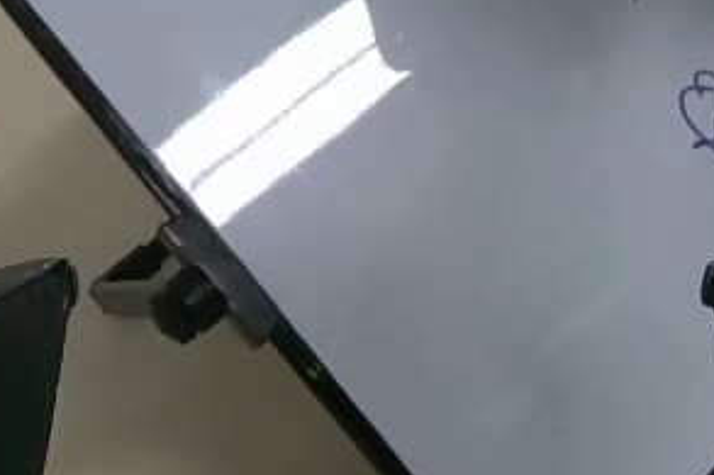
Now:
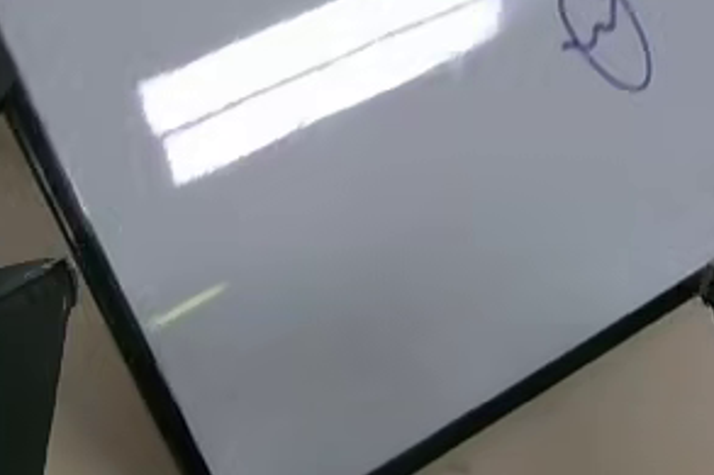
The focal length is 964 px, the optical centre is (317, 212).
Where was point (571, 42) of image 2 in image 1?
[699, 140]
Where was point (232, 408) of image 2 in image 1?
out of view
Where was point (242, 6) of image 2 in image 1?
[431, 191]
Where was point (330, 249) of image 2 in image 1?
[553, 380]
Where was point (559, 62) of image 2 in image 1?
[693, 162]
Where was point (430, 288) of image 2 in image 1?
[639, 391]
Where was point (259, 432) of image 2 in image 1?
out of view
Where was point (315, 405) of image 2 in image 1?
out of view
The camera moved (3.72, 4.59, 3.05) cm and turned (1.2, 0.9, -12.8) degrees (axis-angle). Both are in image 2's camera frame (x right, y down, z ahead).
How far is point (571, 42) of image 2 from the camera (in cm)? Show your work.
In image 1: (699, 140)
Lens distortion: small
With the camera's turn undone = (699, 140) rotated by (-1.2, -0.9, 12.8) degrees = (686, 245)
Shift in y = 245 − 42 = 203 px
Pixels from centre = 245 − 212 = 33 px
Depth = (focal length × move down − pixels from centre × move ahead) / shift = (964 × 4.59 − 33 × 3.05) / 203 = (4424.76 − 100.65) / 203 = 4324.11 / 203 = 21.3 cm
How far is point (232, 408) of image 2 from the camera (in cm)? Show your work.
In image 1: out of view, so can't triangulate
Estimated depth ≈ 17.6 cm
